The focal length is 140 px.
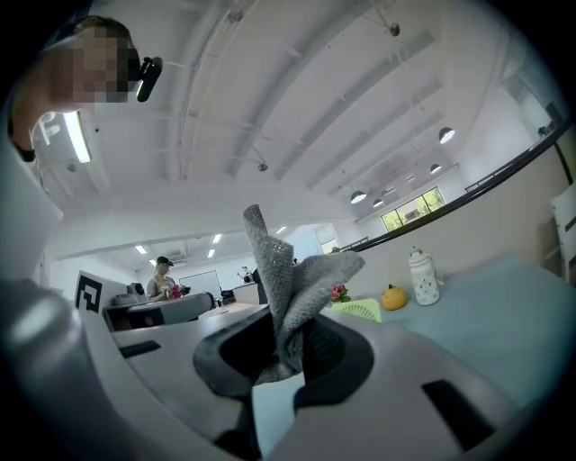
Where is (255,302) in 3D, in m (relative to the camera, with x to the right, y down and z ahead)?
(-0.417, 0.866, 1.590)

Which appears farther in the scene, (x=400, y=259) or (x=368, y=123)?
(x=368, y=123)

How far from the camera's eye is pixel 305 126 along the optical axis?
259.0 centimetres

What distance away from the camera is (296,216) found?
4.04m

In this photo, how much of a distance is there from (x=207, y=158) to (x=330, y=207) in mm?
4668

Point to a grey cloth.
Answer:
(288, 289)

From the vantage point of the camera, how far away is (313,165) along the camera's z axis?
155.00 inches

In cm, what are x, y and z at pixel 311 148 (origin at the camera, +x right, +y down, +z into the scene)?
(63.1, -230.1, 322.1)

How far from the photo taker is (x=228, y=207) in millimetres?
2796

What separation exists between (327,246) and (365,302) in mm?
5716

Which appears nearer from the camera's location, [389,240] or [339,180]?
[389,240]

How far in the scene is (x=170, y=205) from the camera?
2056mm

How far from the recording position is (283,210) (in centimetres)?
379.0

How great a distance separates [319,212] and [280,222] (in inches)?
73.66

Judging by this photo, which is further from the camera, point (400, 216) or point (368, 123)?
point (400, 216)

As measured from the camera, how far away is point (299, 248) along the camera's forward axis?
6.23 m

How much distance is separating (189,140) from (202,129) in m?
0.36

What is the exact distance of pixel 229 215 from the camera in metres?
2.78
